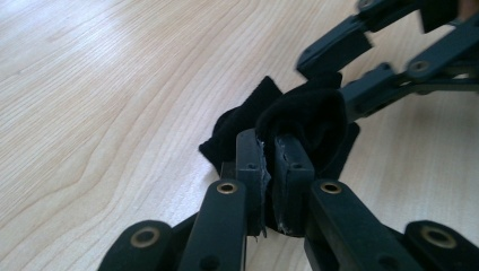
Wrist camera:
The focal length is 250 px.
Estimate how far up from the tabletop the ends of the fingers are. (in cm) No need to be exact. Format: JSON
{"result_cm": 5}
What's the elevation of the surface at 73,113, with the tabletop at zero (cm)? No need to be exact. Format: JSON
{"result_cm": 0}
